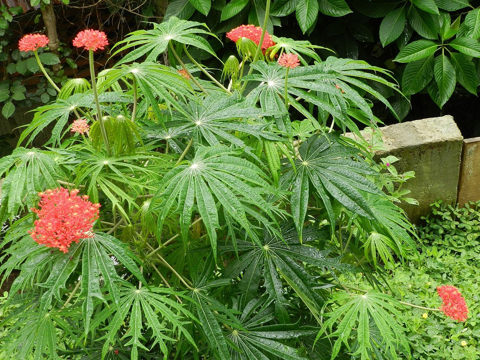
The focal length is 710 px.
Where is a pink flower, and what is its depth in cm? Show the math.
Location: (63, 218)
Opposite edges: (32, 237), (99, 203)
Apparent span = √((99 - 32)² + (237 - 203)²) = 75 px
True span ≈ 12.0 cm
Depth = focal length × true span / apparent span = 710 × 12.0 / 75 = 113.6 cm
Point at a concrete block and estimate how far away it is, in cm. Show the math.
Location: (426, 160)
Opposite edges: (419, 120), (428, 212)
Apparent span = √((428 - 419)² + (212 - 120)²) = 92 px
True span ≈ 33.0 cm
Depth = focal length × true span / apparent span = 710 × 33.0 / 92 = 254.7 cm
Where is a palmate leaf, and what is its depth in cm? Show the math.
Location: (320, 90)
Opposite edges: (241, 80), (395, 88)
Apparent span = √((395 - 241)² + (88 - 80)²) = 154 px
True span ≈ 30.4 cm
Depth = focal length × true span / apparent span = 710 × 30.4 / 154 = 140.2 cm
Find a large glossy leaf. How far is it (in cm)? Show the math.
Location: (215, 190)
Opposite edges: (159, 190), (267, 193)
Apparent span = √((267 - 159)² + (193 - 190)²) = 108 px
True span ≈ 18.7 cm
Depth = focal length × true span / apparent span = 710 × 18.7 / 108 = 122.9 cm
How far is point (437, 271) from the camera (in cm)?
240.8
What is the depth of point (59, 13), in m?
2.940
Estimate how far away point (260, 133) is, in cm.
132.4
